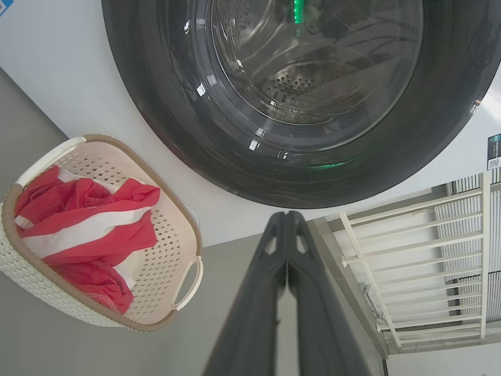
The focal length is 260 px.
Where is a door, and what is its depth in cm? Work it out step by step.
Location: (157, 95)
Edge pixels: (131, 98), (482, 98)
Size in pixels = 482 - 131 = 351 px
Actual size: about 49.7 cm
Depth = focal length * actual size / size in pixels = 260 * 49.7 / 351 = 36.8 cm
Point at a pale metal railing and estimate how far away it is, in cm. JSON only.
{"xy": [415, 246], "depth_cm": 175.1}
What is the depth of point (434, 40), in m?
0.322
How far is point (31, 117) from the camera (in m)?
0.414
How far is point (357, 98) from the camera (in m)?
0.410
